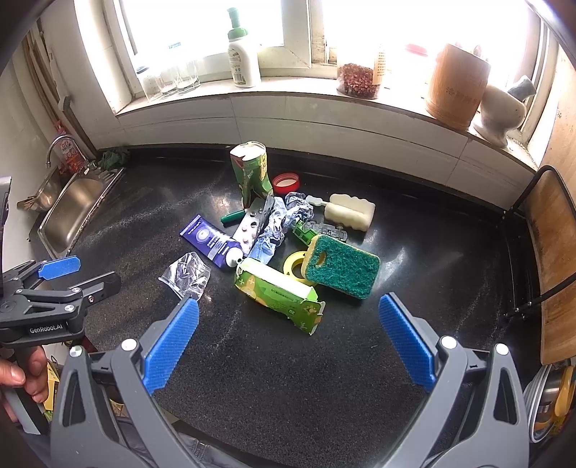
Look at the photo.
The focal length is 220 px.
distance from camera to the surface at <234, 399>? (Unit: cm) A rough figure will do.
Around 24 centimetres
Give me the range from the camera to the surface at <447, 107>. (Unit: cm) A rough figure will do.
Around 23 centimetres
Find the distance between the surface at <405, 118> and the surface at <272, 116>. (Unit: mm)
Around 242 millimetres
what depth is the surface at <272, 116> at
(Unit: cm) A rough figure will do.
Around 37 centimetres
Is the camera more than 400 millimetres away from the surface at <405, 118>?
No
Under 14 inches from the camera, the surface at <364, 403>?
Yes
